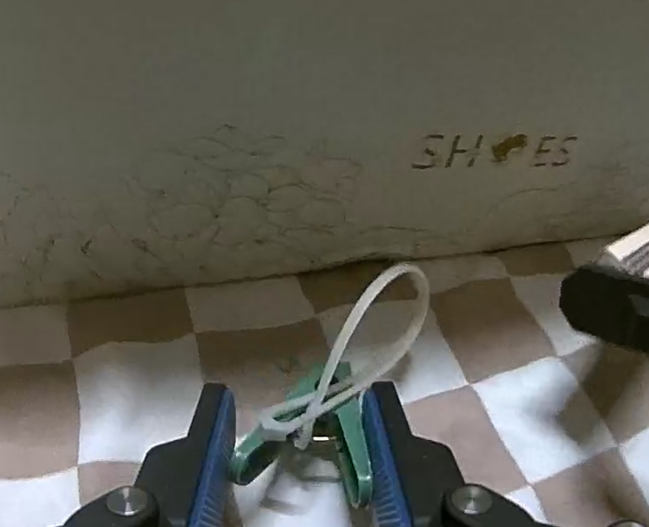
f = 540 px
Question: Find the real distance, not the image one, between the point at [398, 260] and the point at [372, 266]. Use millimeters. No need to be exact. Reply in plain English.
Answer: Looks like 11 mm.

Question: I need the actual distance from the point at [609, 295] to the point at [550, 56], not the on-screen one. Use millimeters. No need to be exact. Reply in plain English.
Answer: My estimate is 72 mm.

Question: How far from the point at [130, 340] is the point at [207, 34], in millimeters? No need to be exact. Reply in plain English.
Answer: They're about 92 mm apart.

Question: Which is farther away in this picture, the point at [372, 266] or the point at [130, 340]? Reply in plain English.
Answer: Probably the point at [372, 266].

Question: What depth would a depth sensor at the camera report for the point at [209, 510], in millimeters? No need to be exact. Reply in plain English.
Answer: Estimated at 84 mm.

